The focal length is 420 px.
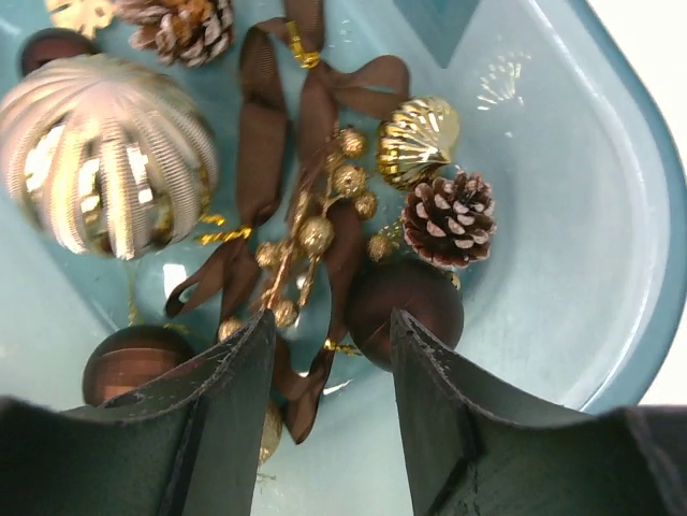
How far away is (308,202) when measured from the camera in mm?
184

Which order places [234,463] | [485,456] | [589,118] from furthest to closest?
[589,118] > [234,463] > [485,456]

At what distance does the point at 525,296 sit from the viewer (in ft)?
0.643

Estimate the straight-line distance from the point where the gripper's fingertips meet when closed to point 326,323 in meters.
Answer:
0.054

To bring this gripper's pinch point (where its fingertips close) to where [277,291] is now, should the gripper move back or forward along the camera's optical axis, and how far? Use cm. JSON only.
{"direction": "forward", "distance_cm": 4.1}

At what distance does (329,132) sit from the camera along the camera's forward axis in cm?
18.3

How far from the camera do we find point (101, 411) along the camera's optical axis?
66 millimetres

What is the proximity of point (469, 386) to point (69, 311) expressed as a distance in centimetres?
21.3

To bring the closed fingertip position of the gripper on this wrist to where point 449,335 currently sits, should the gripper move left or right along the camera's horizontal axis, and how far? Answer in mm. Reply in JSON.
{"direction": "right", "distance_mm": 45}

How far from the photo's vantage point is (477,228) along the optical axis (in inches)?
6.57

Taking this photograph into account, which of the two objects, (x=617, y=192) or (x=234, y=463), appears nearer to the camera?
(x=234, y=463)

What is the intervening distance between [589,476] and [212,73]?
0.699 ft

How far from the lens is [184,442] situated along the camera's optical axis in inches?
2.40

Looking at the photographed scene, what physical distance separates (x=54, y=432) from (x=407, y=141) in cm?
15.8

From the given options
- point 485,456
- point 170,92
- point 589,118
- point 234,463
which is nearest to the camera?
point 485,456

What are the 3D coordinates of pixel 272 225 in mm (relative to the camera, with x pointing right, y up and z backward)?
(-34, 17, -199)

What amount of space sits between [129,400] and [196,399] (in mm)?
12

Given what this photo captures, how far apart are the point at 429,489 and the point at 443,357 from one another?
2.9cm

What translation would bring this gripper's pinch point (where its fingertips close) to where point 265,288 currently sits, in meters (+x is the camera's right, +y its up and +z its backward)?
(-0.032, 0.008, -0.043)

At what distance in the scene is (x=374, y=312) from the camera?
6.56 inches

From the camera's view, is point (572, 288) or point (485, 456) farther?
point (572, 288)

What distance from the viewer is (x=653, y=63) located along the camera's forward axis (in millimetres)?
185

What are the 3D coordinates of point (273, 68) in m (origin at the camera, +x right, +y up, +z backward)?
(-0.032, 0.088, -0.191)

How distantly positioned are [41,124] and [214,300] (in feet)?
0.326

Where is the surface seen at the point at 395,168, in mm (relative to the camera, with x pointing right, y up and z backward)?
(22, 39, -176)

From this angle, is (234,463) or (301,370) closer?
(234,463)

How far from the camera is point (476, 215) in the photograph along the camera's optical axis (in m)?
0.167
